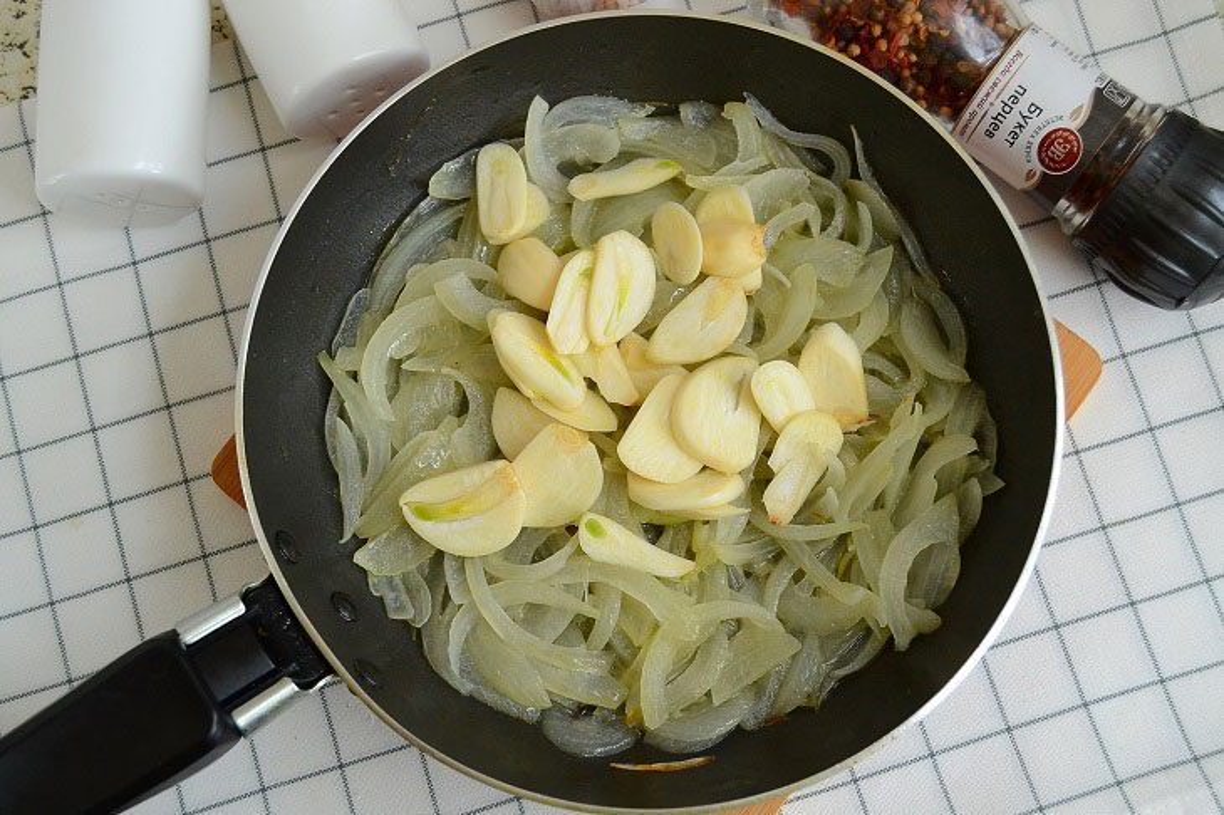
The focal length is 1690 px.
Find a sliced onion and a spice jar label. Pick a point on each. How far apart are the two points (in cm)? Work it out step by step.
Sliced onion: pixel (902, 564), depth ≈ 47.7 cm
Spice jar label: pixel (1040, 116), depth ≈ 49.6 cm
Gap across the image ≈ 13.7 cm
Depth gap = 49.6 - 47.7 = 1.9 cm
Total distance = √(gap across the image² + depth gap²) = √(13.7² + 1.9²) = 13.8 cm
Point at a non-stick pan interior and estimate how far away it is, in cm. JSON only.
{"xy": [497, 109], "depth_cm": 50.9}
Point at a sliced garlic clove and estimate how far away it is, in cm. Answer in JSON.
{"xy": [466, 508], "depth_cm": 46.9}
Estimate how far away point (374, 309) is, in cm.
50.6
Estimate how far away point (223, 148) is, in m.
0.532
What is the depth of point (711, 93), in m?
0.509
